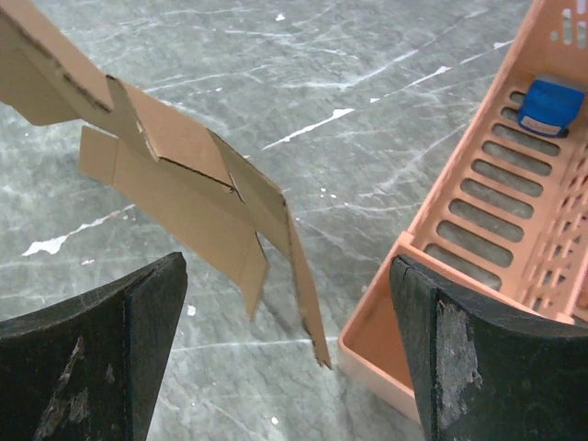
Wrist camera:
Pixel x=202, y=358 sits 25.5 cm from the camera.
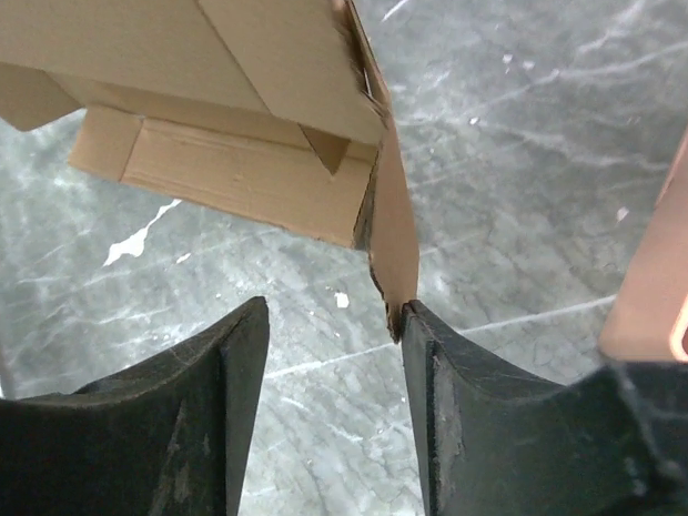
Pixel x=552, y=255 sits 18.9 cm from the camera.
